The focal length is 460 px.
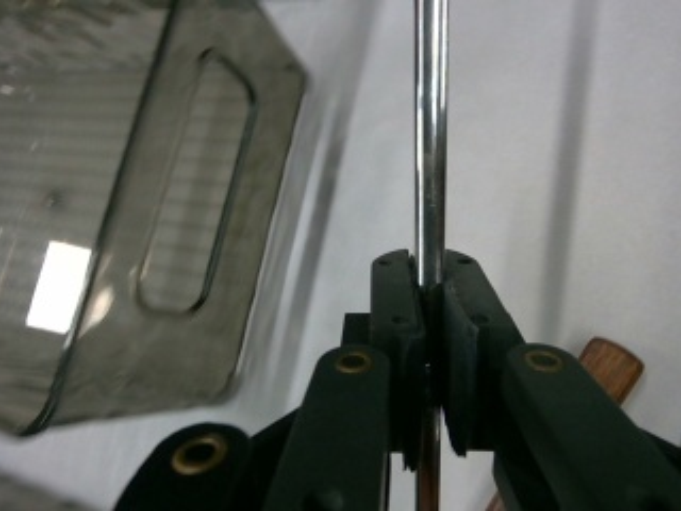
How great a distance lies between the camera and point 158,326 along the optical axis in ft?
0.470

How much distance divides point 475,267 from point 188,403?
115mm

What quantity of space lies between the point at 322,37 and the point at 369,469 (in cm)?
20.0

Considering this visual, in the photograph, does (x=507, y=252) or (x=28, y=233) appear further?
(x=28, y=233)

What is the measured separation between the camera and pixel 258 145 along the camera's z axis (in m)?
0.177

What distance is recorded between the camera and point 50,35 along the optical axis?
0.236 meters

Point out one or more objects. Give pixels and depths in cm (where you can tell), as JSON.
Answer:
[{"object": "thin chrome rod", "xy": [428, 137], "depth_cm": 8.3}, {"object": "smoky transparent plastic bin", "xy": [92, 213]}]

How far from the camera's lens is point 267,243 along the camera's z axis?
193 millimetres

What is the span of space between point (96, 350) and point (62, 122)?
0.614ft

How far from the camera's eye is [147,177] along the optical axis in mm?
131

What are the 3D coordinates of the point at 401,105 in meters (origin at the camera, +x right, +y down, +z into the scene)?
(0.025, -0.061, 0.185)

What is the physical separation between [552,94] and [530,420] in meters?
0.141

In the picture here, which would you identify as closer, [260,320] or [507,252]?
[507,252]

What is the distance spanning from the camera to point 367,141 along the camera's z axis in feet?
0.614

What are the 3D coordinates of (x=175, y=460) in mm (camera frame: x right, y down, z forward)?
(-19, 24, 55)

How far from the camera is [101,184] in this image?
237 mm

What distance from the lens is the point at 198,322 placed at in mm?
160

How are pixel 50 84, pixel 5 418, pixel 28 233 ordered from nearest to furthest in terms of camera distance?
pixel 5 418 → pixel 28 233 → pixel 50 84
